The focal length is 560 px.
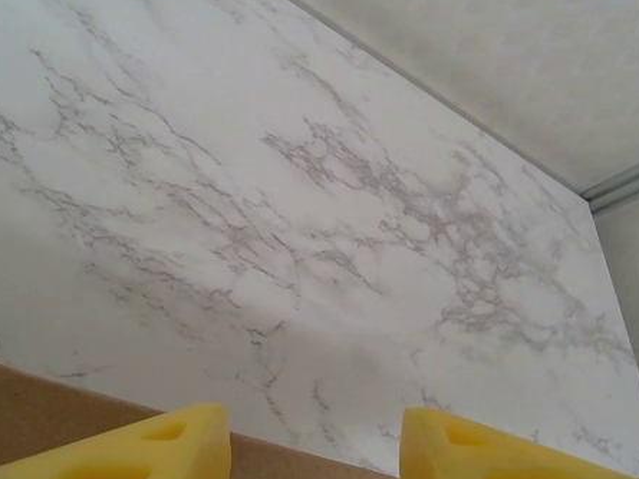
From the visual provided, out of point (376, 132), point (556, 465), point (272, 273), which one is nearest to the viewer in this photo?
point (556, 465)

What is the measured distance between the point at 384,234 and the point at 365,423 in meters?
0.156

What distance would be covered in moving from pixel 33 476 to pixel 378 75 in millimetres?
529

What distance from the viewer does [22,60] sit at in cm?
30.0

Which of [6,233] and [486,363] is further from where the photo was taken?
[486,363]

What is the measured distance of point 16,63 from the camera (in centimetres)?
29.8

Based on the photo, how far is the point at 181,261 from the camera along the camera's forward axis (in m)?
0.314

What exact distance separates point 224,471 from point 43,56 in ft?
0.964

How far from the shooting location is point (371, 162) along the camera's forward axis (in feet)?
1.571

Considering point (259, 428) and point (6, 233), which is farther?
point (259, 428)

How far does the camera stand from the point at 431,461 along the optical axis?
0.242 feet

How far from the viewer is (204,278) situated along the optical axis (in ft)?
1.048

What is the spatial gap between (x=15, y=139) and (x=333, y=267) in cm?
21.1

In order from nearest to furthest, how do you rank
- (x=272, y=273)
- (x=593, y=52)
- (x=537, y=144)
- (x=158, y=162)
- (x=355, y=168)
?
(x=158, y=162), (x=272, y=273), (x=355, y=168), (x=593, y=52), (x=537, y=144)

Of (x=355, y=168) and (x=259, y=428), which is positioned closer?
(x=259, y=428)

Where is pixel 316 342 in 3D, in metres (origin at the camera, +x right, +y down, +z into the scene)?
(-0.002, 0.065, 0.355)

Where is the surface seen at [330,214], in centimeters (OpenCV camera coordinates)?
(0.8, -1.8, 41.6)

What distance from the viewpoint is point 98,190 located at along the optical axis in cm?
29.8

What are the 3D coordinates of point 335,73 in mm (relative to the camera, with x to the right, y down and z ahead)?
(14, -146, 501)

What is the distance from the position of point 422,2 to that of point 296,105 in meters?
0.204

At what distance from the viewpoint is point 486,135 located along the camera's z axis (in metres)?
0.662

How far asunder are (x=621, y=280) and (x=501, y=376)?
409mm

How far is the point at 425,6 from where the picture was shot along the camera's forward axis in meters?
0.557
